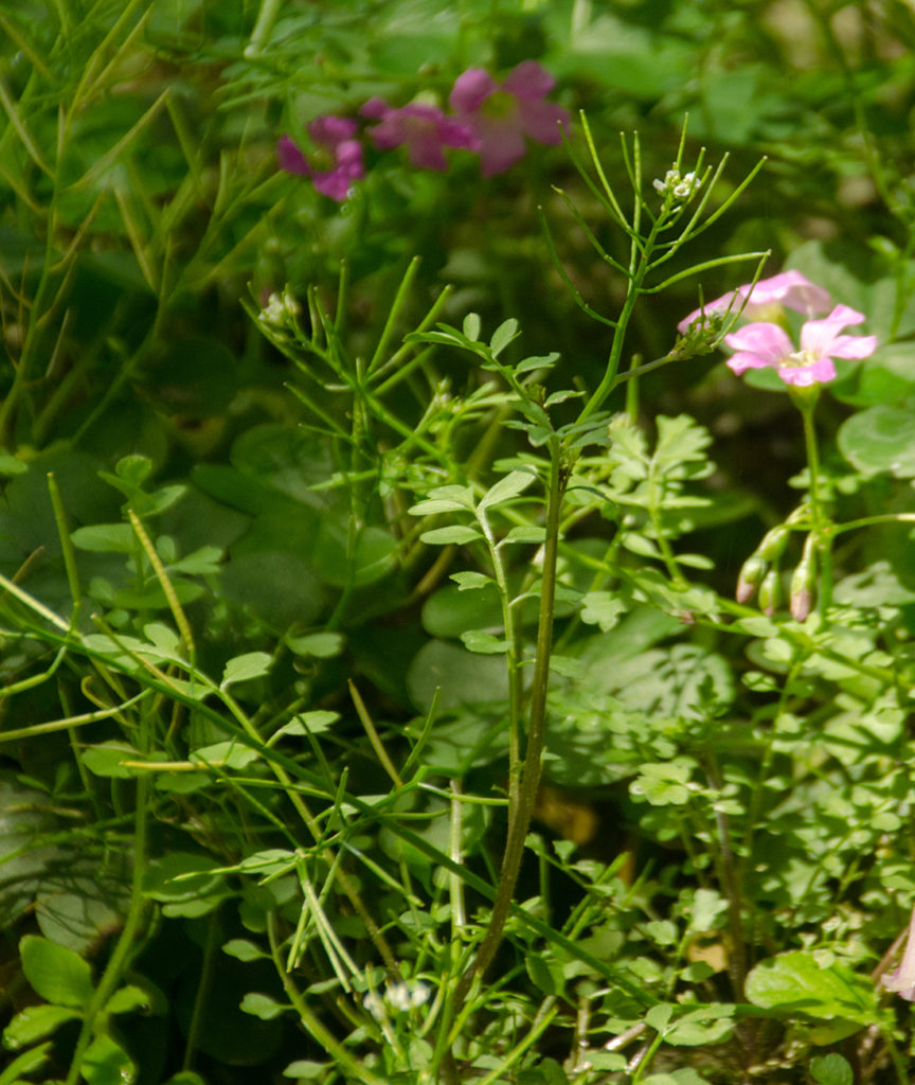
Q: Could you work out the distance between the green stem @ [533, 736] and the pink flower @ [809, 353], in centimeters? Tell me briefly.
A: I'd say 7.4 cm.
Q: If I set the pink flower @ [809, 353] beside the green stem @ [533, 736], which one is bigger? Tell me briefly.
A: The green stem is larger.
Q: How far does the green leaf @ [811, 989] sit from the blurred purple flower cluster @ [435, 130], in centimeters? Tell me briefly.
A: Just about 15.5 cm.
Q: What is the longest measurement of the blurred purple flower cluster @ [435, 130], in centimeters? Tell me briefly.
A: Around 4.8 cm long.
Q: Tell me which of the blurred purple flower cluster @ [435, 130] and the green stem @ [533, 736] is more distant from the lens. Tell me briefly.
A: The blurred purple flower cluster is the farther one.
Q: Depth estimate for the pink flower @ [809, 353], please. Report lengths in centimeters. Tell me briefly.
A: Roughly 21.8 cm.
